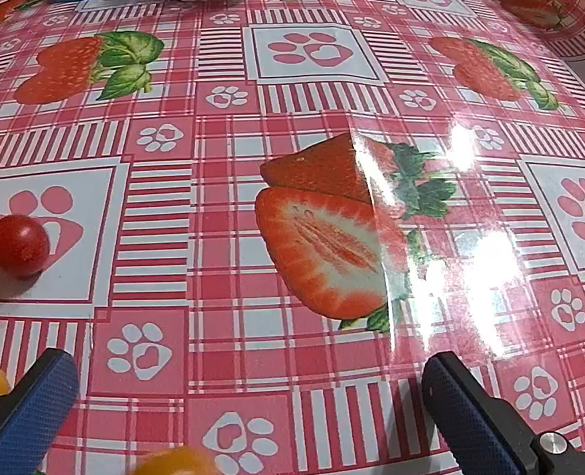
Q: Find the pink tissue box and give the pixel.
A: pink tissue box not found
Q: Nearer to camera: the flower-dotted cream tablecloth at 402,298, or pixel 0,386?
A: not in frame
